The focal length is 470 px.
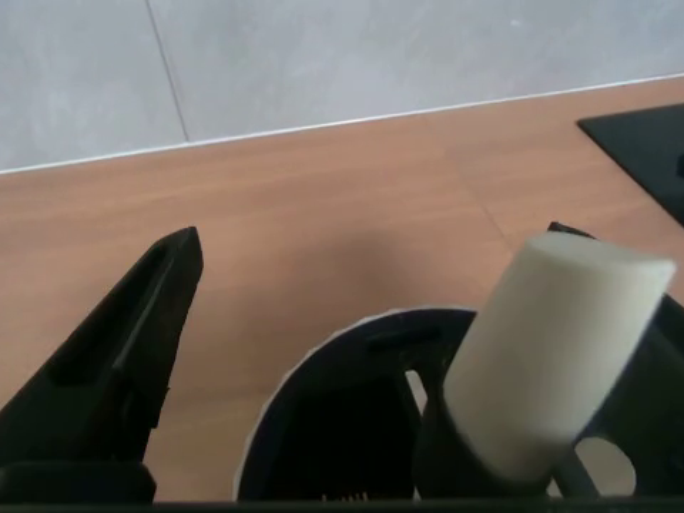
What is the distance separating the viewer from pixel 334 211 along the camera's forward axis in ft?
1.683

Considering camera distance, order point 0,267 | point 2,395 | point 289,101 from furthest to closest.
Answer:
point 289,101 → point 0,267 → point 2,395

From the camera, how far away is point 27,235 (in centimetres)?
46.9

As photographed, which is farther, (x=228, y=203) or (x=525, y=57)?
(x=525, y=57)

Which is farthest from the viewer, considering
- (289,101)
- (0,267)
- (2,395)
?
(289,101)

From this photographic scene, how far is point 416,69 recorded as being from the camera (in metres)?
0.602

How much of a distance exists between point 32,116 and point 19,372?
0.306 m

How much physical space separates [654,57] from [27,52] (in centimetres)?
84.9

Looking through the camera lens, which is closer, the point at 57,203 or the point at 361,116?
the point at 57,203

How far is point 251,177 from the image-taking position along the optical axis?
0.548 m

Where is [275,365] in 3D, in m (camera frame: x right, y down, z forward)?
(-0.055, 0.090, 0.382)

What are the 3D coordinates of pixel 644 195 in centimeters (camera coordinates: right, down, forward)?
(36.5, -7.3, 55.2)

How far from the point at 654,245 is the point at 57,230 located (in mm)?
633

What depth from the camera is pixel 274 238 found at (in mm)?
482

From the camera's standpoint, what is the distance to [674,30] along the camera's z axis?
0.686 m

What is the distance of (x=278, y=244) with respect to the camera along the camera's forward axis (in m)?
0.476

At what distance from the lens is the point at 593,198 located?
55.5cm

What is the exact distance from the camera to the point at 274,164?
22.29 inches

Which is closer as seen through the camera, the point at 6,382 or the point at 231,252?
the point at 6,382

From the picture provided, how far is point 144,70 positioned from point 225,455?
0.417 meters

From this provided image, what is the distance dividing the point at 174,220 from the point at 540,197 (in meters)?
0.422

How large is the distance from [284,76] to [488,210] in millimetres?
291

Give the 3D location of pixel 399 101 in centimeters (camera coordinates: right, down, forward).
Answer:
(7.8, -21.1, 63.1)
